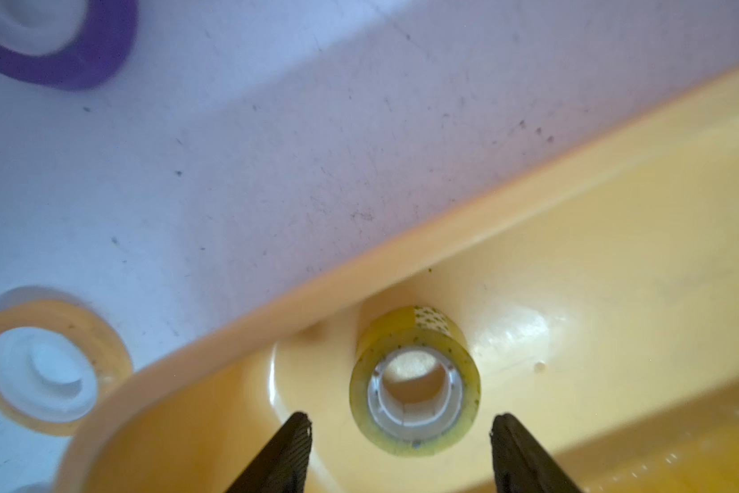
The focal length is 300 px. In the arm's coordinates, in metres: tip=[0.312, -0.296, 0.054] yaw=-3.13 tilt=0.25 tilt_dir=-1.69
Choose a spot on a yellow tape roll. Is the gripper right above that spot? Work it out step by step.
Yellow tape roll: pixel (417, 428)
Where the gripper would land: (396, 376)
Offset right in the picture ≈ 0.008 m
Offset up in the picture ≈ -0.013 m
Picture right, in the arm's axes = (cos(yaw), sin(yaw)) = (cos(-3.13), sin(-3.13)) = (-1.000, -0.012)
Picture up, in the arm's axes = (-sin(yaw), cos(yaw)) = (0.012, -1.000)
Move = offset right × picture right + offset up × picture up = 0.008 × (-1.000, -0.012) + (-0.013) × (0.012, -1.000) = (-0.008, 0.013) m
New position = tip + move = (0.312, -0.296) + (-0.008, 0.013) = (0.304, -0.283) m
Distance to move = √((-0.008)² + 0.013²) = 0.015 m
Lined up (within 0.02 m)? 0.015 < 0.02, so yes
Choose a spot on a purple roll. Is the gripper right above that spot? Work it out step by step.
Purple roll: pixel (81, 64)
Where the gripper would land: (396, 376)
Offset right in the picture ≈ -0.095 m
Offset up in the picture ≈ 0.105 m
Picture right, in the arm's axes = (cos(yaw), sin(yaw)) = (cos(-3.13), sin(-3.13)) = (-1.000, -0.012)
Picture up, in the arm's axes = (-sin(yaw), cos(yaw)) = (0.012, -1.000)
Move = offset right × picture right + offset up × picture up = -0.095 × (-1.000, -0.012) + 0.105 × (0.012, -1.000) = (0.096, -0.104) m
New position = tip + move = (0.312, -0.296) + (0.096, -0.104) = (0.408, -0.400) m
Distance to move = √(0.096² + (-0.104)²) = 0.142 m
Lined up (within 0.02 m)? 0.142 ≥ 0.02, so no
